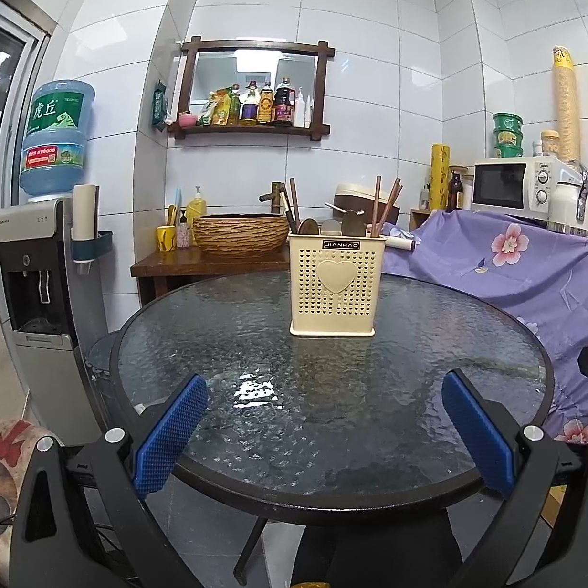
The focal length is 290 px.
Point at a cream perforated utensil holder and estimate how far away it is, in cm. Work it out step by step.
Pixel: (334, 288)
Edges: (335, 335), (337, 236)
Size in pixels = √((337 - 335)² + (335 - 236)²) = 99 px
Physical size ≈ 15.4 cm
Depth = focal length · physical size / size in pixels = 290 · 15.4 / 99 = 45.1 cm
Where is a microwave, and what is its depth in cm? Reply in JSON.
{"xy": [512, 187], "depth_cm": 94.4}
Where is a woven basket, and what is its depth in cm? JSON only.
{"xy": [240, 233], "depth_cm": 95.3}
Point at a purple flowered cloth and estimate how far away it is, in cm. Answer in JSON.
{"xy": [541, 273], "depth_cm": 70.4}
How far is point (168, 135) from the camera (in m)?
1.12
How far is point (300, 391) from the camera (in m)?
0.32
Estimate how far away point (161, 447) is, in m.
0.07
